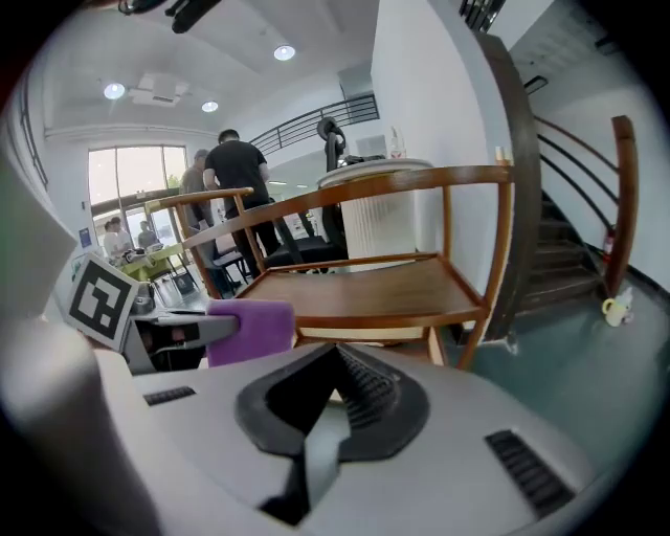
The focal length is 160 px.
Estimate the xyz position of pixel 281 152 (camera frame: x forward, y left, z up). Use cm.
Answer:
(360.5, 148.9, 308.8)

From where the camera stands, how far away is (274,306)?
0.212 m

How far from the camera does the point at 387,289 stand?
350mm

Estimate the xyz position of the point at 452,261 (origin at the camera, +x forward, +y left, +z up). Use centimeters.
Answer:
(67.3, -57.0, 2.6)

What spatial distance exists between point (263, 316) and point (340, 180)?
0.442 m

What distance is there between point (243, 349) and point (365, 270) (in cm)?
37.6

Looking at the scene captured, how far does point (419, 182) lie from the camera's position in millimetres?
167

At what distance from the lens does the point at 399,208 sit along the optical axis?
469mm

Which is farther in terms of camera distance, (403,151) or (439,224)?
(403,151)

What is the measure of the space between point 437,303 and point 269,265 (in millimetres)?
788

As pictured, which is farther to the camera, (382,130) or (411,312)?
(382,130)

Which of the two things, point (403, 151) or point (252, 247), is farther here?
point (403, 151)

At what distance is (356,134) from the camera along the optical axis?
3.076 m

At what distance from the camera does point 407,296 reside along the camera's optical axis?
307 mm

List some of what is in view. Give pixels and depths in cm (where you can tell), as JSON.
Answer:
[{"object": "staircase", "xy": [571, 262]}, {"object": "purple cloth", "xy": [249, 330], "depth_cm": 18.5}]

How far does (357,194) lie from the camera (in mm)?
197

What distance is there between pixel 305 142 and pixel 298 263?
4157 millimetres

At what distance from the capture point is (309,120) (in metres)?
3.148
